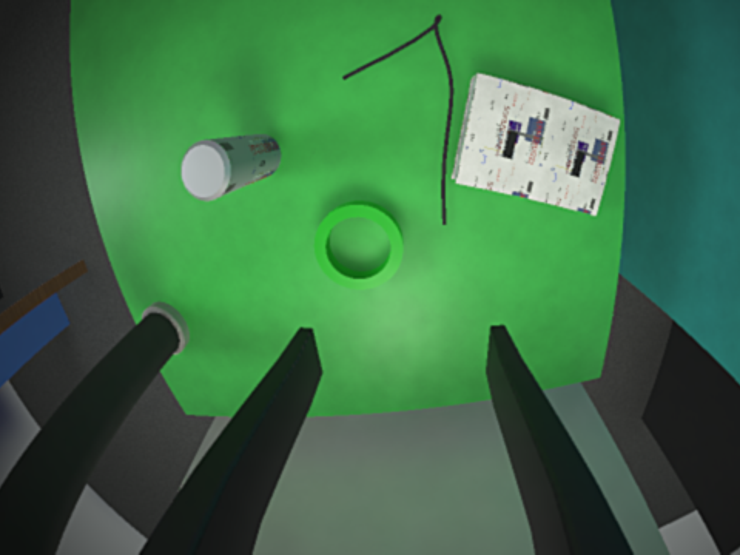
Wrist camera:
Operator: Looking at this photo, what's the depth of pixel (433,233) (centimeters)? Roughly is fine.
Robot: 40
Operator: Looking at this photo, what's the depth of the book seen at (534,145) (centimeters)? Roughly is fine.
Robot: 32
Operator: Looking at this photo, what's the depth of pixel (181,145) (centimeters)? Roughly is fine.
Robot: 39
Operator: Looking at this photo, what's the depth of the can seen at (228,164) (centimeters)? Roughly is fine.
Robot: 26
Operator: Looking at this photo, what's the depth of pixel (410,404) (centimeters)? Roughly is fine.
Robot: 52
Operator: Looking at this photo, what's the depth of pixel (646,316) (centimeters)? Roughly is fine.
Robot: 124
